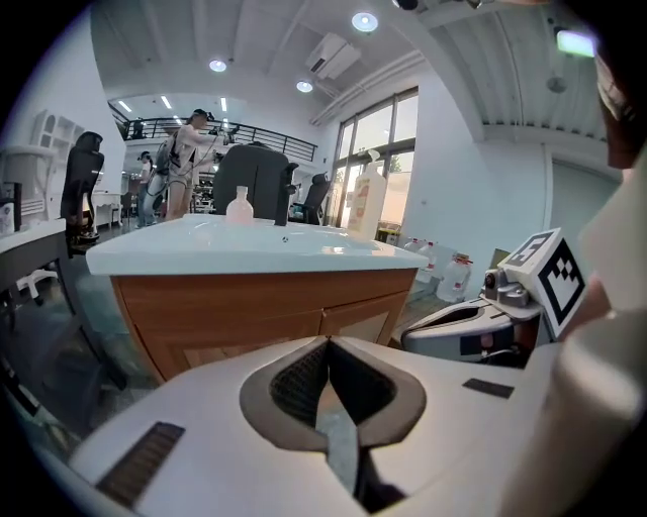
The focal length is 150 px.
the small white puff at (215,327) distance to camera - small white puff not visible
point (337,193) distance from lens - 5.00 meters
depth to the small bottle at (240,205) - 0.39 meters
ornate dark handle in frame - false
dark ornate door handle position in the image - dark ornate door handle not visible
